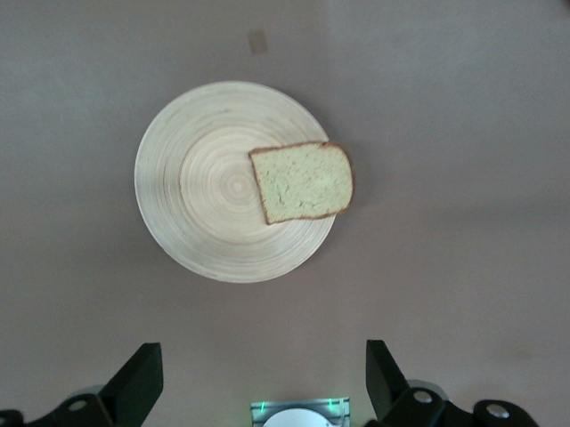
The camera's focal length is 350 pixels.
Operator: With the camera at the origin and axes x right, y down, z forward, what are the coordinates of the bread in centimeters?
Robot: (2.2, -4.9, 49.0)
